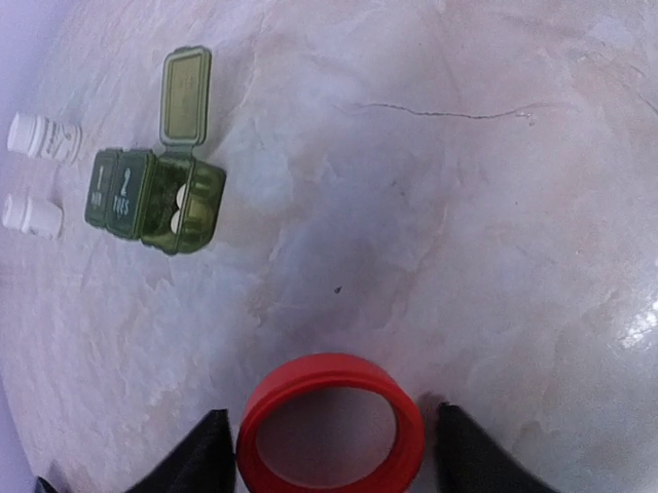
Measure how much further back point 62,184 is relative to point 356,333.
~134mm.
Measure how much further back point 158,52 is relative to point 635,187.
~115mm.
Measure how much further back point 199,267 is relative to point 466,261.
~51mm.
